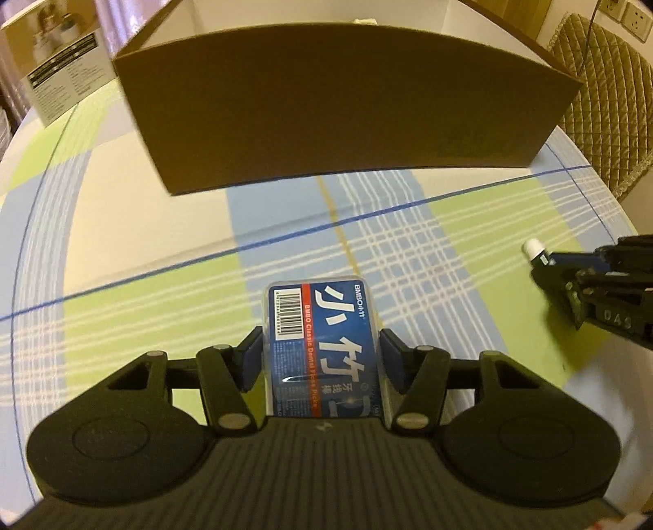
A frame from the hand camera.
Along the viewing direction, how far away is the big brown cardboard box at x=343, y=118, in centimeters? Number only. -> 18.1
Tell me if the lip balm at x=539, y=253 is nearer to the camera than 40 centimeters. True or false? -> true
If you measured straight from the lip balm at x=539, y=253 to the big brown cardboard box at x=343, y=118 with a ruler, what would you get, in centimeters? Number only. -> 17.6
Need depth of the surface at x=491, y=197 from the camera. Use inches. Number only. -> 9.1
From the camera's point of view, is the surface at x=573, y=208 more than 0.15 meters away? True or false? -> true
